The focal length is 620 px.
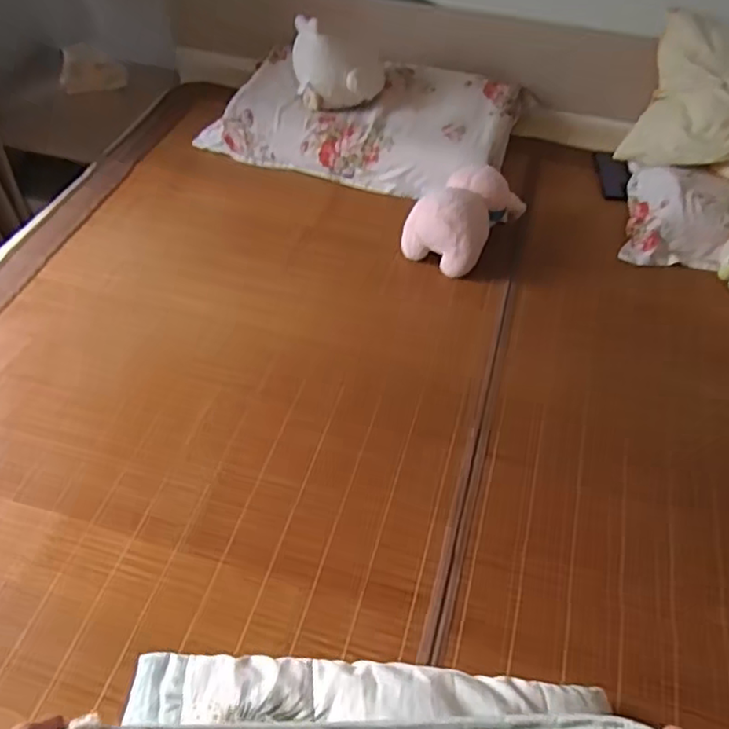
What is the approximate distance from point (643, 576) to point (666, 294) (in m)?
0.55

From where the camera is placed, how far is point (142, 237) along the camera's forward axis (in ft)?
3.85

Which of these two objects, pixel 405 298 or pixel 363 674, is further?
pixel 405 298

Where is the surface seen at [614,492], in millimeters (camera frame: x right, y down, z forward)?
(344, 175, 858)

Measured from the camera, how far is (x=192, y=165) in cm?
127.7

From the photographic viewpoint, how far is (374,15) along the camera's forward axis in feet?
5.08

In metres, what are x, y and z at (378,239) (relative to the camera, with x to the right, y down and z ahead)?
(0.026, -0.238, 1.188)

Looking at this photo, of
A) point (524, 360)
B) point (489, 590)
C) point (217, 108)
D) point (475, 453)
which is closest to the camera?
point (489, 590)

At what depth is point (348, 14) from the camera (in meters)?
1.54

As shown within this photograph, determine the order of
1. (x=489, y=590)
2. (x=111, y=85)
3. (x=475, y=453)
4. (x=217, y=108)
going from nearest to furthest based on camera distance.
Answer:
(x=489, y=590) → (x=475, y=453) → (x=217, y=108) → (x=111, y=85)

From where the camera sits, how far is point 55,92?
1528mm

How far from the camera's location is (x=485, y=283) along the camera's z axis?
3.607ft

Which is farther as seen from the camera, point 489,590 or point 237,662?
point 489,590

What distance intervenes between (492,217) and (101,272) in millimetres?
712

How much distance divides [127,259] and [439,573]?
78.5cm

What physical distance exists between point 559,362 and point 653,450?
0.19 metres

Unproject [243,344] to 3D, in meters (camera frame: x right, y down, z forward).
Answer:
(-0.190, -0.032, 0.985)

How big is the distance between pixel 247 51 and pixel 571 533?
1371mm

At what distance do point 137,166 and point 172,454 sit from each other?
0.70 metres

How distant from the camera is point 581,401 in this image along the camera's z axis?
964 millimetres

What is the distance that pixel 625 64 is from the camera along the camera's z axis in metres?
1.51

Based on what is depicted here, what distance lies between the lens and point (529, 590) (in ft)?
2.50
